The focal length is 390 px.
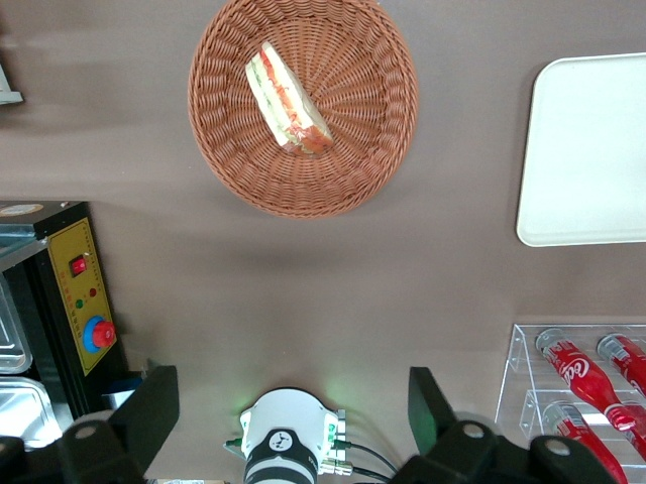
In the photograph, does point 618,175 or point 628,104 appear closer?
point 628,104

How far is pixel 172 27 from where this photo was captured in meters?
0.515

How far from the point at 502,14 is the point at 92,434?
599mm

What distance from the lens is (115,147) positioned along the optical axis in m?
0.577

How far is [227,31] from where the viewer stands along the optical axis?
0.481 m

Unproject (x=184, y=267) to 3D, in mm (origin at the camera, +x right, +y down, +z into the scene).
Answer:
(-235, 34, 648)

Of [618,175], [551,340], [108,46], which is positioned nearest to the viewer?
[108,46]

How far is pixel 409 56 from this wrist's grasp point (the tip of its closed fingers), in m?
0.429

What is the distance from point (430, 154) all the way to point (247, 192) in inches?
10.52

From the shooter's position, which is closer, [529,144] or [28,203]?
[529,144]

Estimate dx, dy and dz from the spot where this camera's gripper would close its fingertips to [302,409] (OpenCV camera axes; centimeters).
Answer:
(-2.9, 23.5, 52.6)

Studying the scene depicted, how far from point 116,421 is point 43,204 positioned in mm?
616

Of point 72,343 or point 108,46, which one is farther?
point 72,343

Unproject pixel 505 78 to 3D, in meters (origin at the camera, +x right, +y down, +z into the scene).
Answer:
(0.242, -0.229, 0.525)

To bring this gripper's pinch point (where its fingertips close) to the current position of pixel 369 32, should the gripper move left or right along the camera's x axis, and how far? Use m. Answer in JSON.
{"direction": "right", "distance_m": 0.066}

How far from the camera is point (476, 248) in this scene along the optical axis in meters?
0.619

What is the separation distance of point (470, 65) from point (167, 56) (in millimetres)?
410

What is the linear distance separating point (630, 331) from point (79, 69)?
95.4 centimetres

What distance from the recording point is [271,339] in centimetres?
69.5

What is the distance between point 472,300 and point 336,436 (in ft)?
1.223

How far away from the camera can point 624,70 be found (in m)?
0.515

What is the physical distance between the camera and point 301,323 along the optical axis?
0.680 meters

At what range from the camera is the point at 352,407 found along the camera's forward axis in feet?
2.453

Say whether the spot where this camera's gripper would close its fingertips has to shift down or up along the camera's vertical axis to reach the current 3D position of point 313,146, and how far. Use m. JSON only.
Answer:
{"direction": "up", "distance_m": 0.183}

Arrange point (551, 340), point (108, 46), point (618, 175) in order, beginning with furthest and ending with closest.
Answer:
point (551, 340)
point (618, 175)
point (108, 46)

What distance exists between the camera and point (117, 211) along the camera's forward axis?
0.614 meters

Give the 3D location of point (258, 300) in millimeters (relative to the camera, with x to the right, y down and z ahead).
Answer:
(-114, 91, 667)
